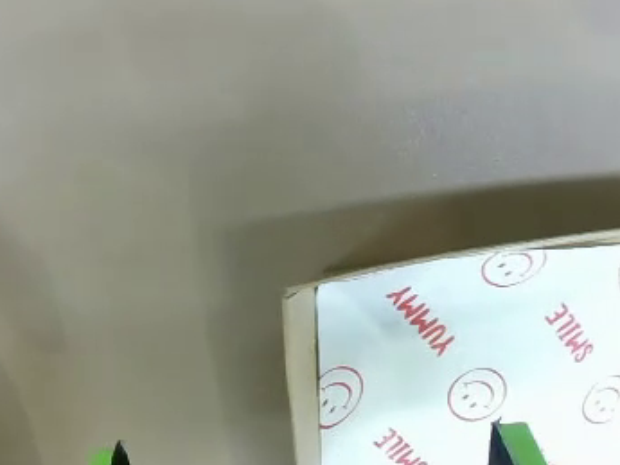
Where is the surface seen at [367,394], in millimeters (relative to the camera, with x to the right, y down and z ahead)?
(16, 44, 173)

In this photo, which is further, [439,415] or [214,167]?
[439,415]

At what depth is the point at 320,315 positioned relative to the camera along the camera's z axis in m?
0.161

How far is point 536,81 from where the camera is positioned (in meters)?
0.157

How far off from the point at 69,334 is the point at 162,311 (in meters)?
0.027

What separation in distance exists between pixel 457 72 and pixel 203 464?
0.420 ft

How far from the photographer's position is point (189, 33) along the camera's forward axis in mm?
147

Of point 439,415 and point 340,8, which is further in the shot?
point 439,415

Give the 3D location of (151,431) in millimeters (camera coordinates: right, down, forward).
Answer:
(-45, 56, 174)

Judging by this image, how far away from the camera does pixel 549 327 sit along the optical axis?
0.173 meters

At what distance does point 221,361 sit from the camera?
170mm

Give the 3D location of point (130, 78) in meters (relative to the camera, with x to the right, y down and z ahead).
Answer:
(-0.043, -0.037, 0.149)

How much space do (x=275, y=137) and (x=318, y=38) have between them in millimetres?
26

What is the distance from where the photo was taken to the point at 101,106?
5.89 inches

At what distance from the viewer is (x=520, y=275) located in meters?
0.166

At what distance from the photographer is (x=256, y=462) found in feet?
0.590

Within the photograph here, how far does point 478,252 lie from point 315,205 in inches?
1.65

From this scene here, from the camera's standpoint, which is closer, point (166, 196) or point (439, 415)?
point (166, 196)

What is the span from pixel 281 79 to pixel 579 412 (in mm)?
131

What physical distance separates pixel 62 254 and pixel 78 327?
0.021 metres

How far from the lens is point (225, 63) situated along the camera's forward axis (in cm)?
15.0
